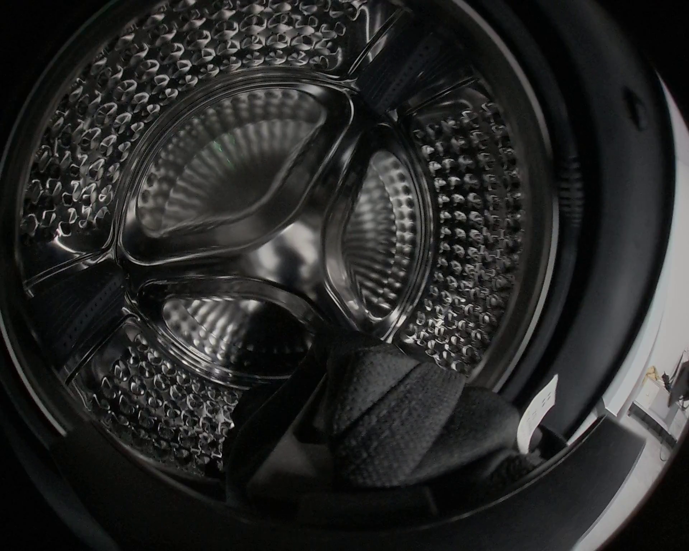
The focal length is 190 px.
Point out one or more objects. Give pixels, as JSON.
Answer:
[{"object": "steel drum", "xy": [237, 164]}]

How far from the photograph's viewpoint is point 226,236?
0.184m

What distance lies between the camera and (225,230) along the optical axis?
0.185 meters

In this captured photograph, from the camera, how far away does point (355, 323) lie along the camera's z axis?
0.295 m

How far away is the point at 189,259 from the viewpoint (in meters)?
0.182
